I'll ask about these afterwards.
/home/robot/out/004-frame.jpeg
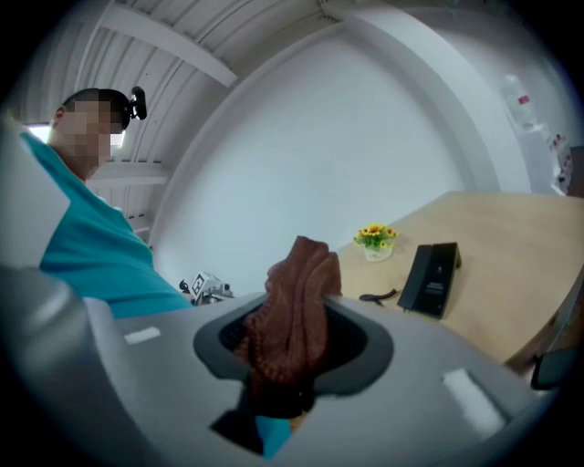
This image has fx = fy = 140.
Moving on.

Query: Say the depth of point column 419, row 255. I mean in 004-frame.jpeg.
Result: Point column 419, row 255 sits about 12.4 in away.
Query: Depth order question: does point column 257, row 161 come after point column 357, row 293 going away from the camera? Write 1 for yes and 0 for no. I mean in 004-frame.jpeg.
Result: 1
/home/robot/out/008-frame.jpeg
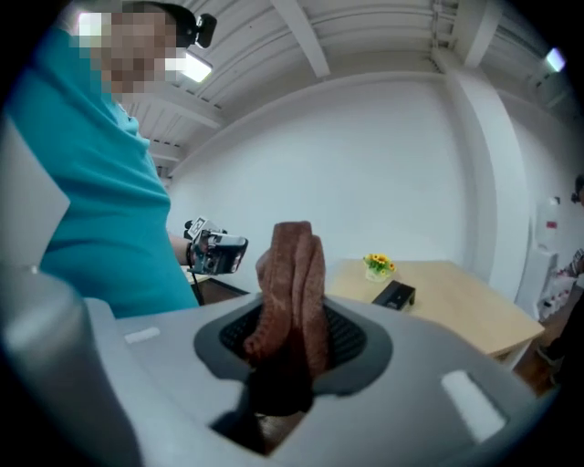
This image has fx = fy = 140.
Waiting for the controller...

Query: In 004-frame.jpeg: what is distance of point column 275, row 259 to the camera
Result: Looks like 52.1 in.
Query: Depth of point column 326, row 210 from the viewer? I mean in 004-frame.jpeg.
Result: 41.4 in.
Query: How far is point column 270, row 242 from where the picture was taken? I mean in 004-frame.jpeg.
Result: The depth is 51.0 in.
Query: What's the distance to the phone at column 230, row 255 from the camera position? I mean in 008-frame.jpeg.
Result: 12.8 in or so.
